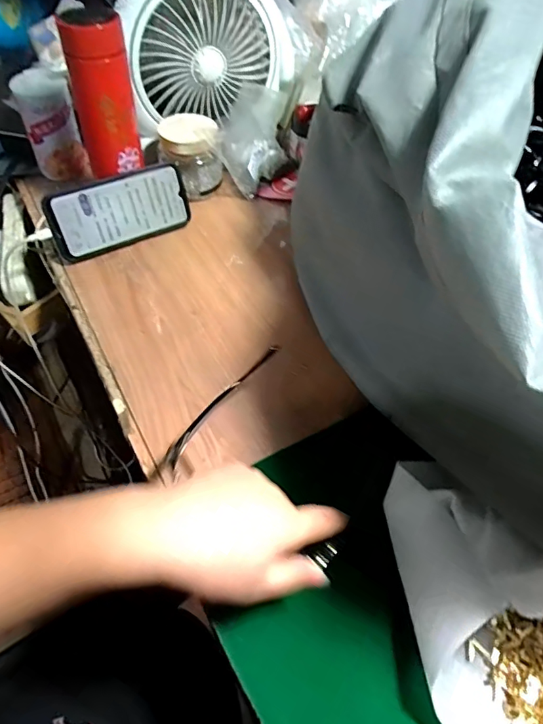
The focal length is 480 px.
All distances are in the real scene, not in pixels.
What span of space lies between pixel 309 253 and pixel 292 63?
350 mm

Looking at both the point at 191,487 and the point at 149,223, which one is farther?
the point at 149,223

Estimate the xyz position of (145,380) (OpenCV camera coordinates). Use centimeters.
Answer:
(-12.6, 1.9, 47.8)

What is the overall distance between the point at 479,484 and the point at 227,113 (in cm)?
56.8

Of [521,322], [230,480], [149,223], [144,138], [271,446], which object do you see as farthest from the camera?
[144,138]

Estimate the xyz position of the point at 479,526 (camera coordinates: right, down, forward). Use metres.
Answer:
(0.160, 0.127, 0.373)

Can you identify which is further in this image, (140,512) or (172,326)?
(172,326)

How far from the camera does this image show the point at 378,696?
32.6 centimetres

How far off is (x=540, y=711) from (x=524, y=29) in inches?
17.69

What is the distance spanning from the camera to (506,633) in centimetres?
34.3

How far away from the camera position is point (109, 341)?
0.504 metres

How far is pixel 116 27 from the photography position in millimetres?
481

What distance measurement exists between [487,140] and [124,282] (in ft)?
1.336

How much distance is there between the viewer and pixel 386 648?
0.344 metres

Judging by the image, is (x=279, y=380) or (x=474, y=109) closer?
(x=474, y=109)

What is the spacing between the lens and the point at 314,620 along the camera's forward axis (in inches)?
13.79

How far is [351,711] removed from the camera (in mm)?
320

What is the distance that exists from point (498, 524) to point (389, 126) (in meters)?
0.322

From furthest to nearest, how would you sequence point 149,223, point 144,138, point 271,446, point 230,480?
1. point 144,138
2. point 149,223
3. point 271,446
4. point 230,480

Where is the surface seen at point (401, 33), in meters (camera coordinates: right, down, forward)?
(0.112, -0.283, 0.409)

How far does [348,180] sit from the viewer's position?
0.459 m

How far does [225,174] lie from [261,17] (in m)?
0.197

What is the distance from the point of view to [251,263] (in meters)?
0.597
